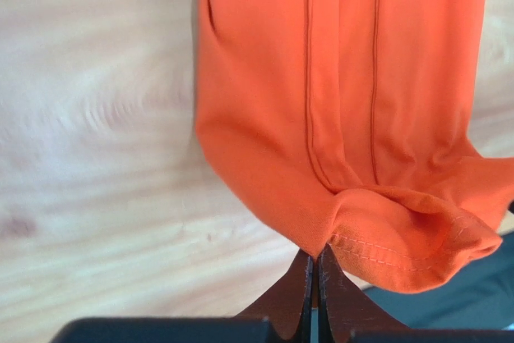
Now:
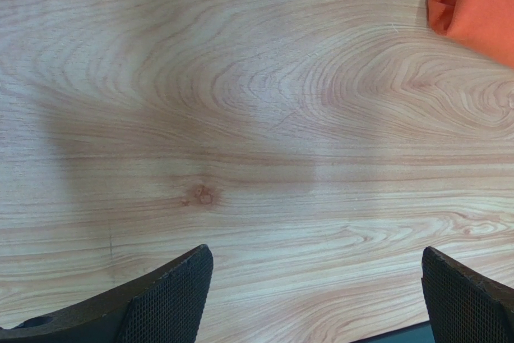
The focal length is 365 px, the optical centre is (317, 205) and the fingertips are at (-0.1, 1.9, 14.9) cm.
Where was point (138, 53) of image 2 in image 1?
out of view
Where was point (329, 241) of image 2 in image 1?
[168, 245]
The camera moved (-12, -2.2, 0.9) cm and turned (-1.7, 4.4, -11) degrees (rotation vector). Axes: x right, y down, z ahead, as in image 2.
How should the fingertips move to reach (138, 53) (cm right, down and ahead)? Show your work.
Same point in image 1: out of view, so can't triangulate
Depth ≈ 13.7 cm
Right of the camera = (x − centre x) × depth ÷ focal length = (138 − 317) × 13.7 ÷ 365 = -6.7 cm
Down from the camera = (y − centre y) × depth ÷ focal length = (53 − 205) × 13.7 ÷ 365 = -5.7 cm
From the fingertips = (right, down, depth) − fingertips = (-6.7, -5.7, 13.7) − (-0.1, 1.9, 14.9) = (-6.6, -7.6, -1.2) cm
If I closed now, would that point be between the fingertips? no
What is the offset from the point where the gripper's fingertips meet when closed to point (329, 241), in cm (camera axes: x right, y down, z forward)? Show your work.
Same point in image 1: (168, 245)
Lens distortion: small
Corrected for the turn = (168, 245) rotated by (1.7, -4.4, 11) degrees = (131, 203)
Disparity in x = 131 − 329 = -198 px
Pixels from centre = 131 − 317 = -186 px
Depth = (focal length × move right − pixels from centre × move ahead) ÷ disparity = (365 × (-12) − (-186) × 0.9) ÷ (-198) = (-4380 − (-167.4)) ÷ (-198) = -4212.6 ÷ (-198) = 21.3 cm
Right of the camera = (x − centre x) × depth ÷ focal length = (329 − 317) × 21.3 ÷ 365 = 0.7 cm
Down from the camera = (y − centre y) × depth ÷ focal length = (241 − 205) × 21.3 ÷ 365 = 2.1 cm
From the fingertips = (right, down, depth) − fingertips = (0.7, 2.1, 21.3) − (-0.1, 1.9, 14.9) = (0.8, 0.2, 6.4) cm
If I closed now, would that point be between the fingertips? no
